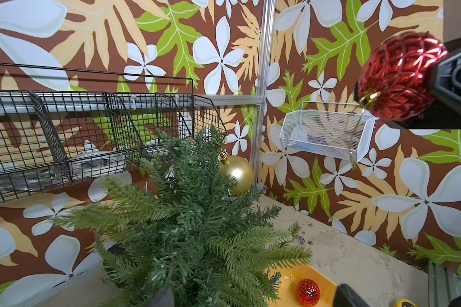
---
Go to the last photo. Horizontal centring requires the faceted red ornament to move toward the left.
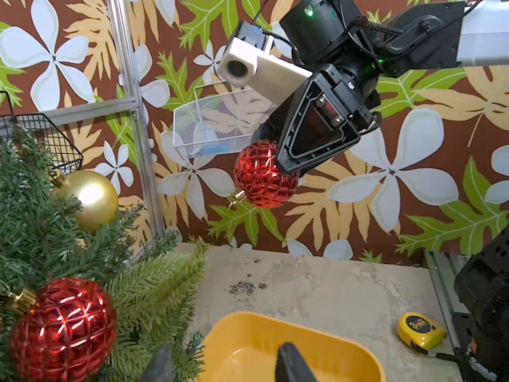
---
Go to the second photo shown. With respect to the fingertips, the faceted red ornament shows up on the left side of the frame.
